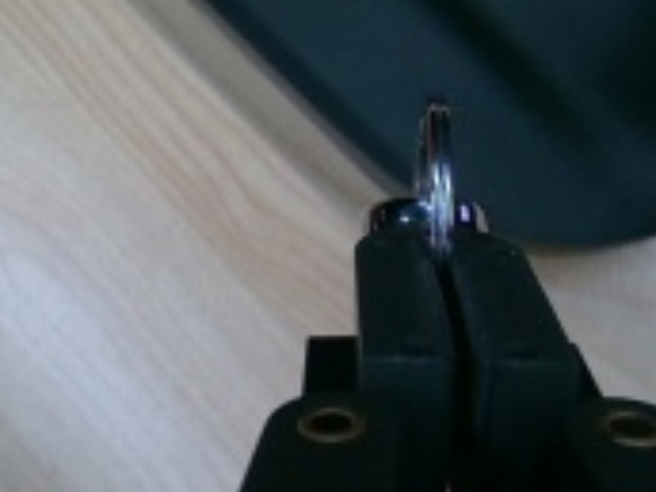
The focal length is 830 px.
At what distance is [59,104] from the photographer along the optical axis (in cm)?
25.2

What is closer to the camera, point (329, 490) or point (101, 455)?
point (329, 490)

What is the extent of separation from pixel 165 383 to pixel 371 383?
0.564 ft

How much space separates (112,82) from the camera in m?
0.25

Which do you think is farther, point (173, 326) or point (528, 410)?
point (173, 326)

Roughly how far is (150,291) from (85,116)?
0.06 meters

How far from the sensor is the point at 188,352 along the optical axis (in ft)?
0.79

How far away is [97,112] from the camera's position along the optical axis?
0.25 metres

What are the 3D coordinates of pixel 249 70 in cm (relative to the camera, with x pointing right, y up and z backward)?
(-2.3, 5.2, -24.8)

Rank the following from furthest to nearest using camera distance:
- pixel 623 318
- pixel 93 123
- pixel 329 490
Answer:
pixel 93 123 → pixel 623 318 → pixel 329 490

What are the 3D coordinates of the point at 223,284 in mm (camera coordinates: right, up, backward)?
(-30, -11, -241)

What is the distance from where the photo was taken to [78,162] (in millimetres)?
249

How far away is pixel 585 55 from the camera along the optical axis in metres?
0.24

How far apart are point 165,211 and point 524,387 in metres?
0.18

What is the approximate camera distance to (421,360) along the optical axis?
7.7cm

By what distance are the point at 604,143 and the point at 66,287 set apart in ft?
0.53

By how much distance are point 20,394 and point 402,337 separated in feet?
0.63

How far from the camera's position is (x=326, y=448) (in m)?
0.07

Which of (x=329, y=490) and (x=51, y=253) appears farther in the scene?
(x=51, y=253)

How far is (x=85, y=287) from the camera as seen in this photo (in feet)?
0.80

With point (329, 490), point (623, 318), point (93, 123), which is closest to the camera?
point (329, 490)

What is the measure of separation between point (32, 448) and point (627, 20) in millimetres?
212

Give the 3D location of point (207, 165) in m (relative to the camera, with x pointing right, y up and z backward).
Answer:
(-0.035, 0.023, -0.246)
